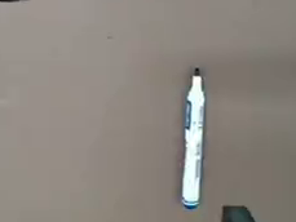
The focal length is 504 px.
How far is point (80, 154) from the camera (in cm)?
49.5
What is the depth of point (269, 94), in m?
0.46
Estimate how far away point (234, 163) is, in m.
0.48
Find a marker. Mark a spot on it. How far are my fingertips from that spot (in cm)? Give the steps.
Where the fingertips would meet: pixel (77, 213), depth ≈ 15.6 cm
Marker: pixel (192, 141), depth ≈ 47.0 cm
Ahead = object depth - fingertip depth = 47.0 - 15.6 = 31.4 cm
Right of the fingertips ≈ 9.0 cm
Down from the fingertips ≈ 3.4 cm
Straight-line distance = √(ahead² + right² + down²) = √(31.4² + 9.0² + 3.4²) = 32.8 cm
